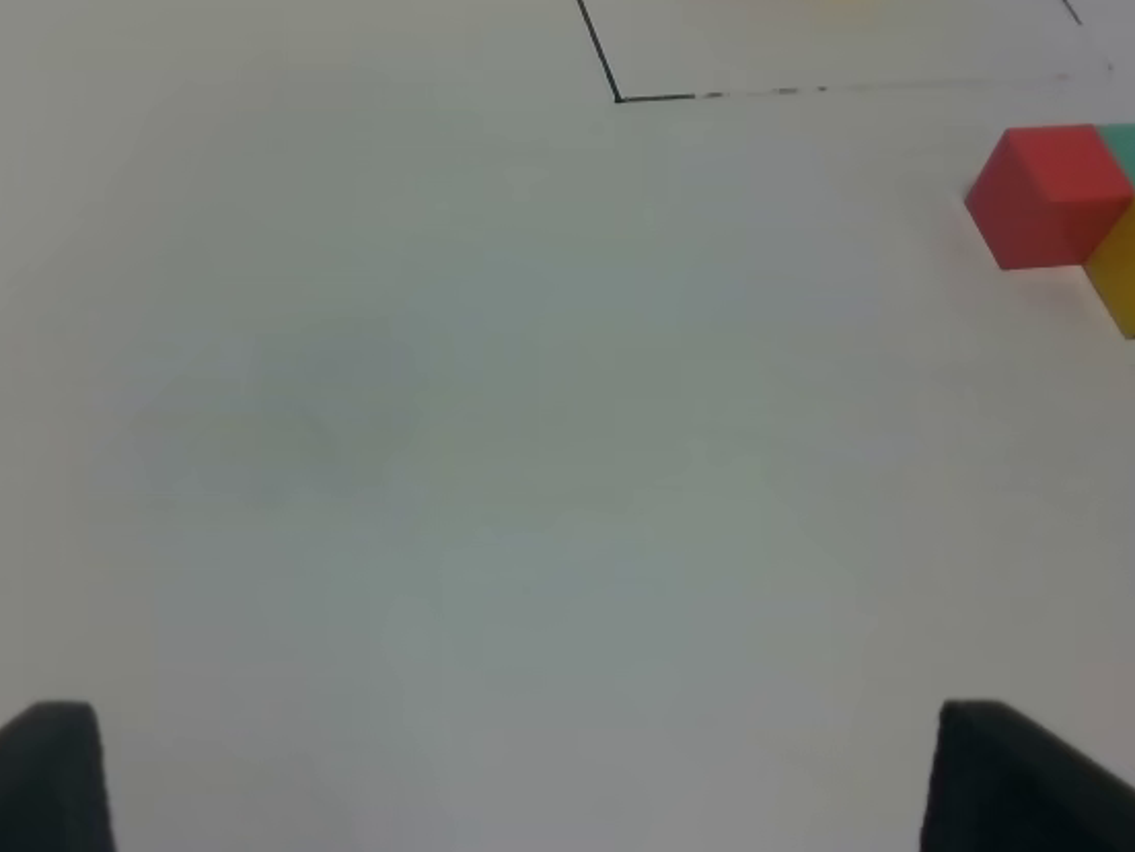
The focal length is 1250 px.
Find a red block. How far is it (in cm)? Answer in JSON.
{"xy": [1051, 194], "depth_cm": 47.6}
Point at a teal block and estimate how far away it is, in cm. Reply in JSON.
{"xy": [1121, 134], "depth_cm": 49.3}
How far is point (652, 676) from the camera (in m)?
0.380
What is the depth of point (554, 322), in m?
0.458
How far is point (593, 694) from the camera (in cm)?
37.5
